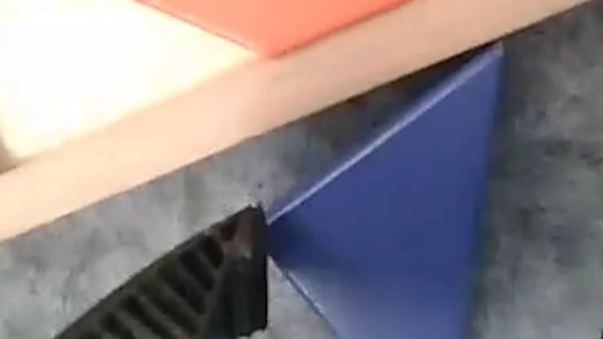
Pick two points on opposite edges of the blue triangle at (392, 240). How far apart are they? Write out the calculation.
Actual size ≈ 3.0 cm
Endpoints: (270, 224), (475, 251)
Apparent size = √((475 − 270)² + (251 − 224)²) = 207 px
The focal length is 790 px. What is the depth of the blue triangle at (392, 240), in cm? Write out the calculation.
Depth = focal length × actual size ÷ apparent size = 790 × 3.0 ÷ 207 = 11.4 cm
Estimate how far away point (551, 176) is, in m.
0.12
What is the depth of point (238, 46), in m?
0.12
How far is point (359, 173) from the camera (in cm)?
11.2
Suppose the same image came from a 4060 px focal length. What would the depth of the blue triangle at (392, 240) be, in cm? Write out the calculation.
Depth = focal length × actual size ÷ apparent size = 4060 × 3.0 ÷ 207 = 58.8 cm
